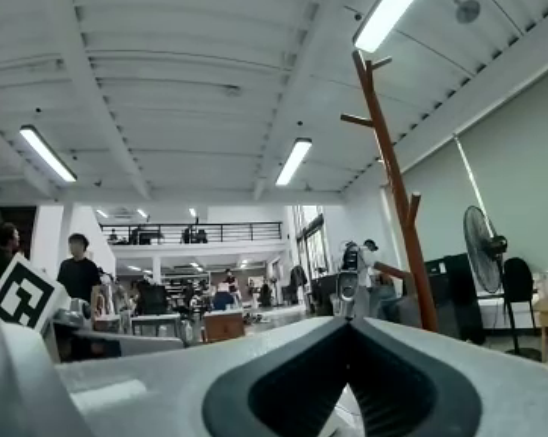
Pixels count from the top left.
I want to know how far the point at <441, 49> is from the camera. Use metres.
~1.43 metres
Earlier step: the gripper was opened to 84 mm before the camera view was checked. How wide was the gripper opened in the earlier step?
The gripper was opened to 84 mm.
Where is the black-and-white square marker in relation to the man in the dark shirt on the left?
The marker is in front of and to the left of the man in the dark shirt.
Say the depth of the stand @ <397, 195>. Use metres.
~0.44 metres
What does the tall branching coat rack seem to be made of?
Reddish-brown wood
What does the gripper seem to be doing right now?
Nothing clear; it isn't visibly holding anything
